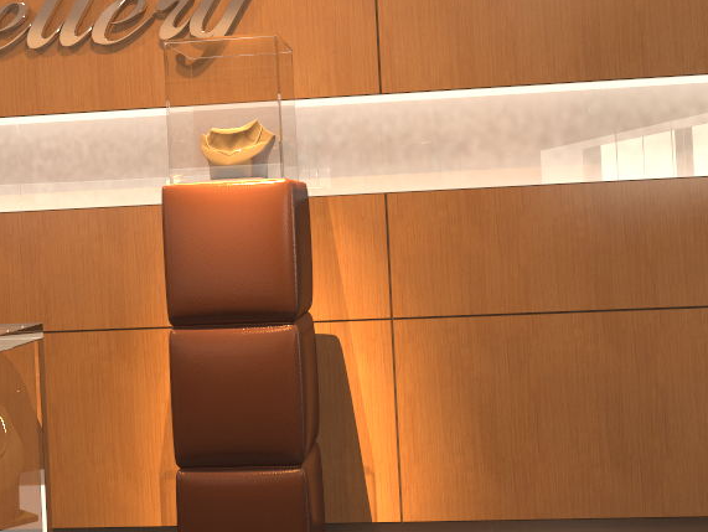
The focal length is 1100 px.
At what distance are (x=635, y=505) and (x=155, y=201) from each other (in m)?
2.30

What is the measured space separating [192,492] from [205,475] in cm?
7

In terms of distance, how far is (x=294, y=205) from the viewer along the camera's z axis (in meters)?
3.73

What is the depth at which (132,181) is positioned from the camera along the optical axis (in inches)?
180

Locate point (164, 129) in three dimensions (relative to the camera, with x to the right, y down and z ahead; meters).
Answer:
(-0.79, -0.57, 4.55)

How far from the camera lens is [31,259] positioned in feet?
15.1

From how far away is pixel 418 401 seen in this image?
452cm

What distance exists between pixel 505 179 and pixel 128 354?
5.65ft

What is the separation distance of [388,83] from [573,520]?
75.9 inches

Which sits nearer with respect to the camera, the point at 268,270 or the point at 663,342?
the point at 268,270

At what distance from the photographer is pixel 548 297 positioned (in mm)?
4462

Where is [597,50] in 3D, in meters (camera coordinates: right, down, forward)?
(0.97, -0.86, 4.40)

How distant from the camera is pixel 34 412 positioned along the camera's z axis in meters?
1.61

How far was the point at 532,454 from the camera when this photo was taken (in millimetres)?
4498

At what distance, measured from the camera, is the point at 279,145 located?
3.73 meters

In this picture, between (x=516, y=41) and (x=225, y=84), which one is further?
(x=516, y=41)

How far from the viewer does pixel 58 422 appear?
4.64 m

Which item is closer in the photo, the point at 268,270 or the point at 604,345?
the point at 268,270

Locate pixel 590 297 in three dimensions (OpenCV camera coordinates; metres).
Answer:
(0.95, 0.12, 4.45)

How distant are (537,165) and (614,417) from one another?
1.05m

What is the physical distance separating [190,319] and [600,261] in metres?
1.70
